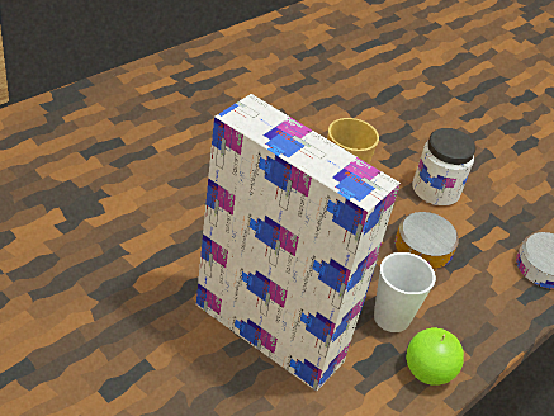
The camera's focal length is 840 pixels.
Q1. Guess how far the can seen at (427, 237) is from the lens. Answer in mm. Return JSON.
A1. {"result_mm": 1152}

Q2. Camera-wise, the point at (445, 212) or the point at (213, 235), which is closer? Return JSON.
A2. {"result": "point at (213, 235)"}

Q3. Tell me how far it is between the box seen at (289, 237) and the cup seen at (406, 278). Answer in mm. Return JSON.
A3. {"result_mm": 253}

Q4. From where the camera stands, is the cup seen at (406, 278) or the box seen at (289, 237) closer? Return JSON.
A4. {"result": "box"}

